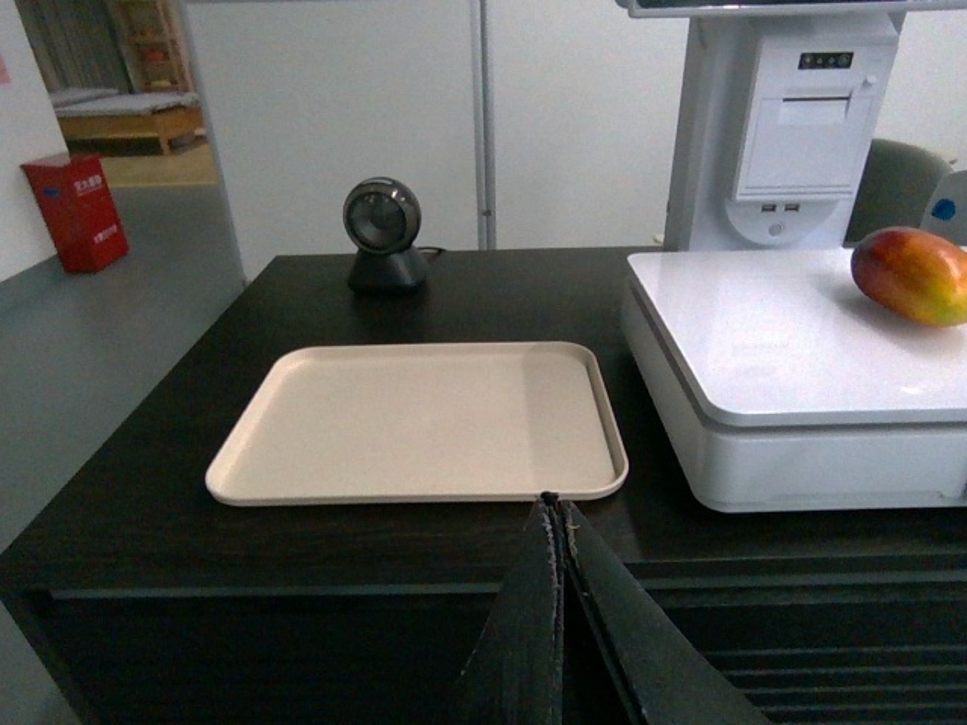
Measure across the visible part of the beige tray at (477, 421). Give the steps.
Physical size ≈ 30.1 cm
Opposite edges: (236, 427), (613, 419)
Size in the image = √((613 − 236)² + (427 − 419)²) = 377 px
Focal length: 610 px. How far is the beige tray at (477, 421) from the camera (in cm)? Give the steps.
Depth = focal length × physical size ÷ size in the image = 610 × 30.1 ÷ 377 = 48.7 cm
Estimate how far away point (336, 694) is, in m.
0.415
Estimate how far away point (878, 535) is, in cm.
38.3
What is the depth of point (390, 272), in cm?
73.5
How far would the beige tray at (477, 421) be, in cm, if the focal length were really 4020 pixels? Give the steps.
Depth = focal length × physical size ÷ size in the image = 4020 × 30.1 ÷ 377 = 321.0 cm
